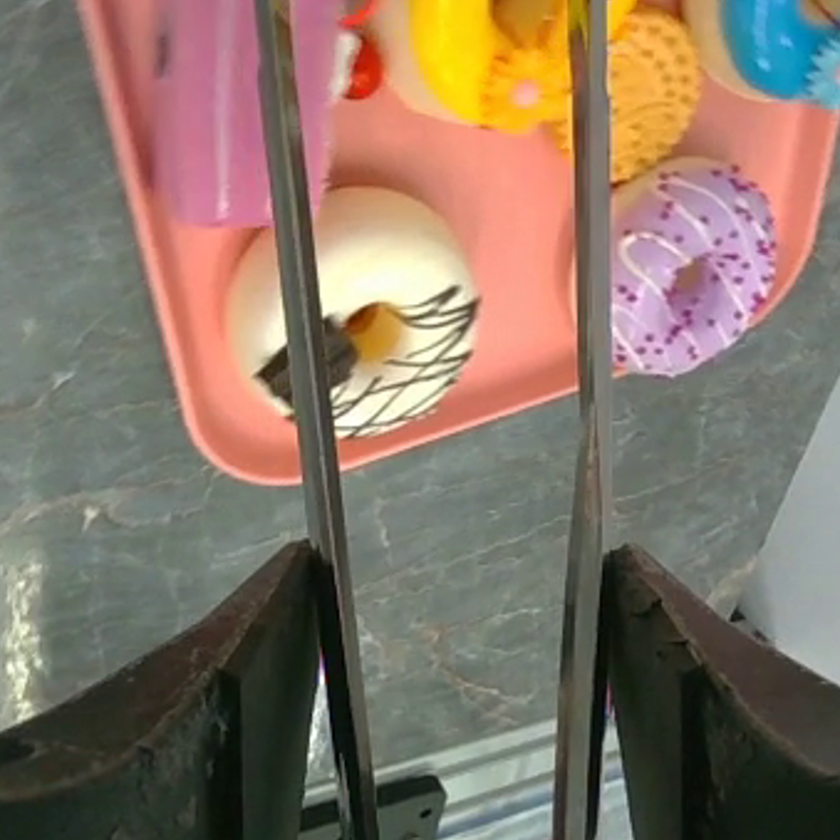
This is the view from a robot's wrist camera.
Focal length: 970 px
Which horizontal direction in the frame should the gripper slide to line up with the purple donut seen at (695, 224)?
right
Looking at this wrist camera image, in which direction, left or right, would the pink cake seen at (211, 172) have to be shifted to sit in line with the gripper?
right
As the image shows it, is the purple donut seen at (695, 224) left or right of the white chocolate donut seen at (397, 296)?
right
Is the pink tray seen at (454, 167) positioned more than 12 mm off the gripper's forward line of sight? Yes or no?
Yes
